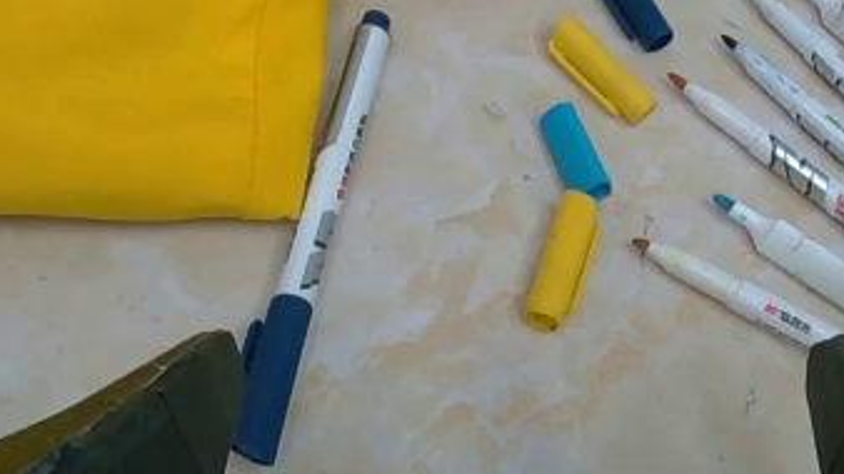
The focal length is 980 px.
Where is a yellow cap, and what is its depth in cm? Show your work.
Position in the image: (570, 248)
Opposite edges: (543, 330), (588, 195)
Size in pixels = sqrt((588 - 543)^2 + (330 - 195)^2) = 142 px
True size: about 4.2 cm
Depth = focal length * true size / size in pixels = 980 * 4.2 / 142 = 29.0 cm
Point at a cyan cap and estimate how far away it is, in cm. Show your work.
Position in the image: (583, 170)
Opposite edges: (552, 106), (594, 199)
Size in pixels = sqrt((594 - 552)^2 + (199 - 106)^2) = 102 px
True size: about 3.2 cm
Depth = focal length * true size / size in pixels = 980 * 3.2 / 102 = 30.7 cm
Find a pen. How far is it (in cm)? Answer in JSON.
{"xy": [270, 353], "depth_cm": 23.5}
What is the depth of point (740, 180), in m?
0.32
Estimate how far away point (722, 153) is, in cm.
32.1
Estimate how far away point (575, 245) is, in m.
0.27
